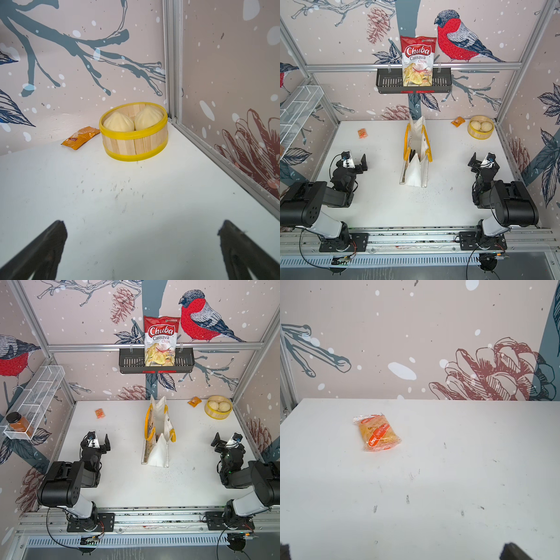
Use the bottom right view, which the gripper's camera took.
**Tell me the width of the orange snack packet at x=376, y=434 in the real world.**
4.8 centimetres, roughly.

**Let me know the depth of the orange snack packet at x=376, y=434.**
It's 33.9 centimetres away.

